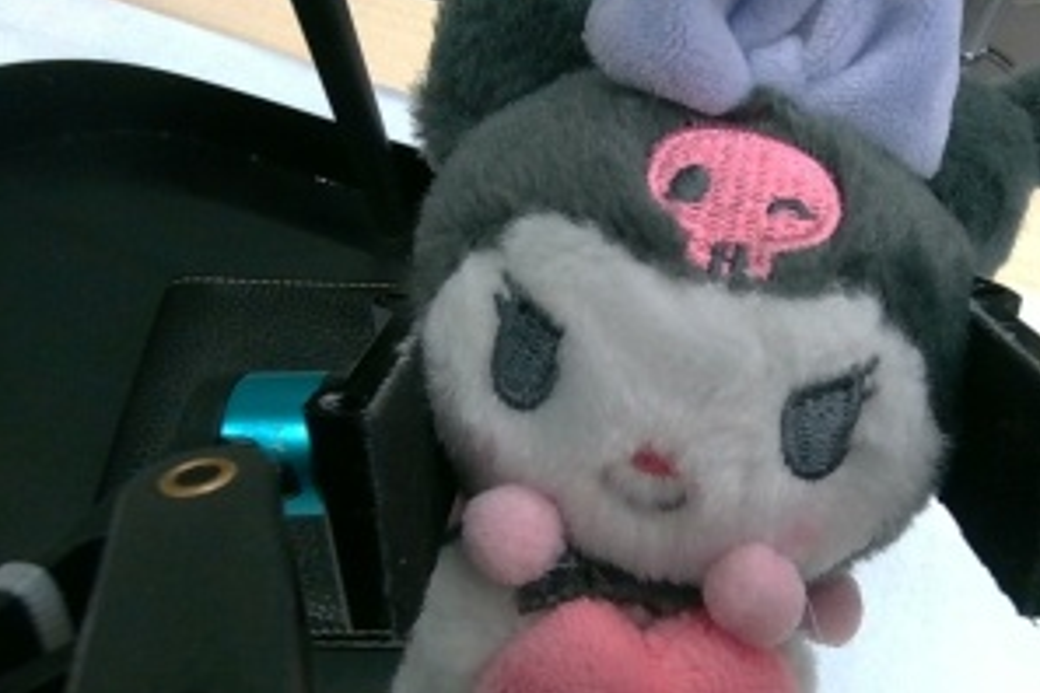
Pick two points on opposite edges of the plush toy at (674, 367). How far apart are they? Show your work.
Physical size ≈ 6.6 cm
Edges: (412, 349), (953, 387)
Size in the image = √((953 − 412)² + (387 − 349)²) = 542 px
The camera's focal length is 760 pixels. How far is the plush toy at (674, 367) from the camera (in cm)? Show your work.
Depth = focal length × physical size / size in the image = 760 × 6.6 / 542 = 9.3 cm
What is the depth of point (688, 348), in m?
0.083
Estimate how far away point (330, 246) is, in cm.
22.5
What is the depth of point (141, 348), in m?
0.209
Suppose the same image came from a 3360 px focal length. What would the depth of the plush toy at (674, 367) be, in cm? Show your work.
Depth = focal length × physical size / size in the image = 3360 × 6.6 / 542 = 40.9 cm
